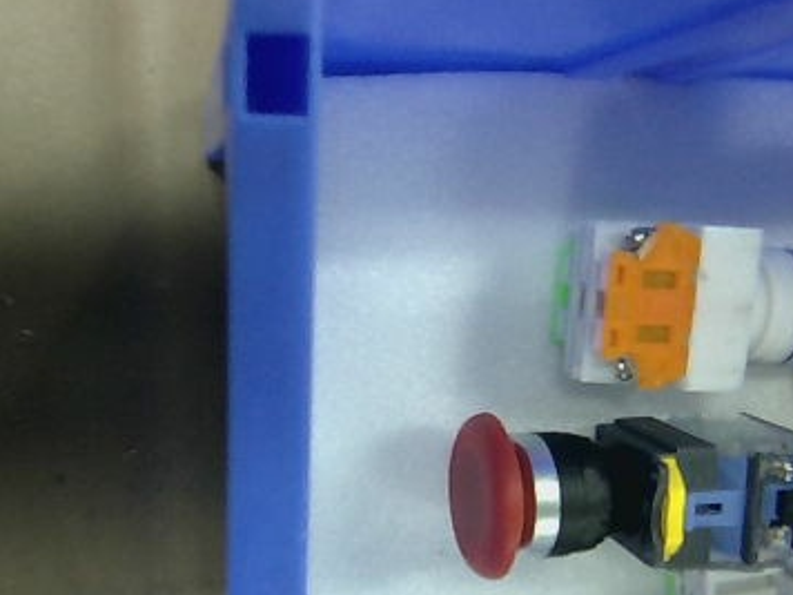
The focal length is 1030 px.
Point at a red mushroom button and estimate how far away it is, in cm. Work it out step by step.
Position in the image: (493, 498)
Endpoints: (485, 413), (498, 577)
Apparent size = sqrt((498 - 485)**2 + (577 - 413)**2) = 165 px
True size ~ 4.1 cm
Distance from the camera = focal length * true size / apparent size = 1030 * 4.1 / 165 = 25.6 cm
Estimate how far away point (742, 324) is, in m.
0.245
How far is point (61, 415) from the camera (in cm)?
27.7
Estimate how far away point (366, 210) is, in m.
0.270
